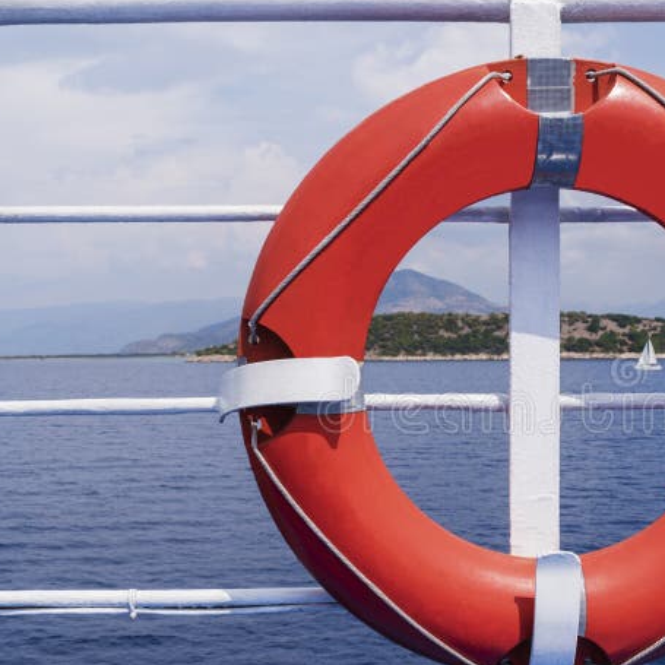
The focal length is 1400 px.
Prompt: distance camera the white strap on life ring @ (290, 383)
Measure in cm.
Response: It's roughly 160.4 centimeters from the lens.

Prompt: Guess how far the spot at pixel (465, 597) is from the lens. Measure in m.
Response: 1.627 meters or so.

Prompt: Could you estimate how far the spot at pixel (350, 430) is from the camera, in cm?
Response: 165.2 centimeters.

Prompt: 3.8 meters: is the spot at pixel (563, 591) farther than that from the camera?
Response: No

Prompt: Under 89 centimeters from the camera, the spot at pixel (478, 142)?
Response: No

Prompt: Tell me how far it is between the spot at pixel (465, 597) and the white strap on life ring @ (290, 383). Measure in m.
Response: 0.320 meters

